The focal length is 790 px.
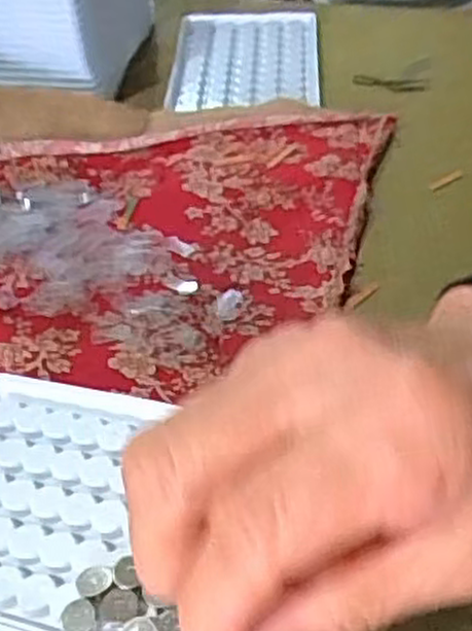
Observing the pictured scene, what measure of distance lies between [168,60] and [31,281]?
0.809ft

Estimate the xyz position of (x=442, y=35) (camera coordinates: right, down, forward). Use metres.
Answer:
(0.140, -0.188, 0.548)

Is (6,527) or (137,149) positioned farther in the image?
(137,149)

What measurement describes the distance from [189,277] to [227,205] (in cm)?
5.2

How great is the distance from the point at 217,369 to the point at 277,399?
0.17 meters

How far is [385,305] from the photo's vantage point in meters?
0.37

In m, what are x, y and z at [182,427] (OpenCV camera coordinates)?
(-0.012, 0.025, 0.171)

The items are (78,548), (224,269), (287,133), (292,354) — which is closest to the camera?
(292,354)

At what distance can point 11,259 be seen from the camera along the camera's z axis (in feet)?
1.29

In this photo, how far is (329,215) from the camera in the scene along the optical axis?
15.84 inches

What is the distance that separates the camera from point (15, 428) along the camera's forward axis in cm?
29.5

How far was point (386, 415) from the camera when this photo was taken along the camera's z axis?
0.15m

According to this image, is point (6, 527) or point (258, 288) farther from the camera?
point (258, 288)

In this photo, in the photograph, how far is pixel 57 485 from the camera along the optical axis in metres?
0.28

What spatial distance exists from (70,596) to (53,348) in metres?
0.13

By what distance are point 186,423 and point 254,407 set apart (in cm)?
1.5

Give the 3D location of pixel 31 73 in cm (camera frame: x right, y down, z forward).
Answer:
(-12.5, -14.7, 49.6)

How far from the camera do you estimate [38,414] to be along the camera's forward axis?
300 millimetres

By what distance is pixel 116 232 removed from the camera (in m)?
0.40

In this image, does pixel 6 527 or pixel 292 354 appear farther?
pixel 6 527

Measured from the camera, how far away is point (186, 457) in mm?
166

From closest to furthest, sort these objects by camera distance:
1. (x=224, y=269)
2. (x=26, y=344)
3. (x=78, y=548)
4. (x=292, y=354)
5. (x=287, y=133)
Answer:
(x=292, y=354) → (x=78, y=548) → (x=26, y=344) → (x=224, y=269) → (x=287, y=133)

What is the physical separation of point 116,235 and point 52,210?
0.129ft
